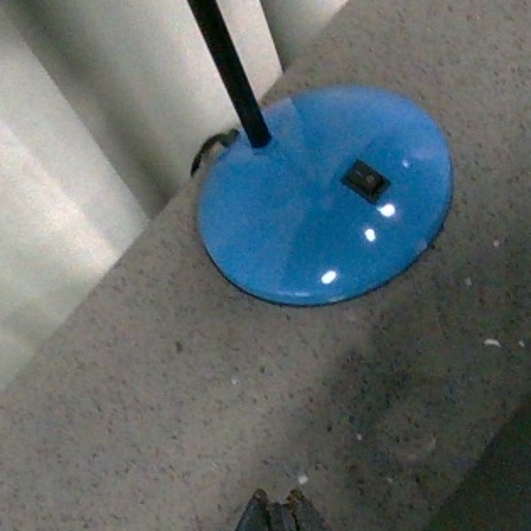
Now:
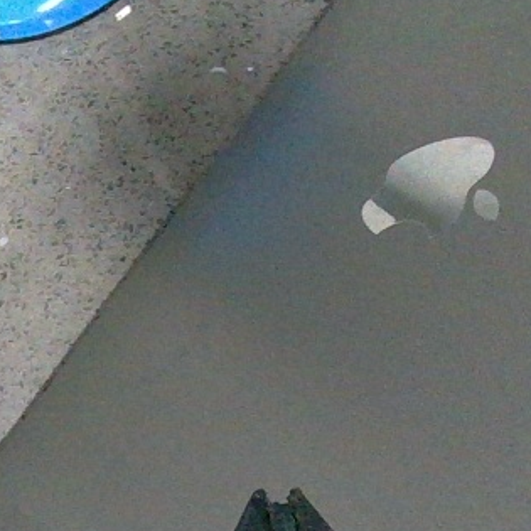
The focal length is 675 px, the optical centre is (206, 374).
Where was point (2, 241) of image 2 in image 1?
[301, 479]
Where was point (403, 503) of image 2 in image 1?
out of view
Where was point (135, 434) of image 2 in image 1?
out of view
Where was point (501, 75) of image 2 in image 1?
out of view
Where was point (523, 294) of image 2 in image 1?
out of view
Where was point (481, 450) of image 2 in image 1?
out of view
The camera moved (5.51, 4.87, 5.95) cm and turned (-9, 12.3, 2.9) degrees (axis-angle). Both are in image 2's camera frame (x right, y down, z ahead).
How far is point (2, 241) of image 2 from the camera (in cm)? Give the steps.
In image 1: (301, 479)
Lens distortion: small
With the camera's turn undone = (301, 479) rotated by (9, -12.3, -2.9) degrees = (157, 370)
Shift in x = 157 − 2 = 155 px
Pixels from centre = 157 − 206 = -49 px
Depth = (focal length × move right − pixels from centre × move ahead) ÷ shift = (675 × 5.51 − (-49) × 5.95) ÷ 155 = (3719.25 − (-291.55)) ÷ 155 = 4010.8 ÷ 155 = 25.9 cm
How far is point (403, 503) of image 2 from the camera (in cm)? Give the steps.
In image 1: out of view, so can't triangulate
Estimated depth ≈ 19.5 cm
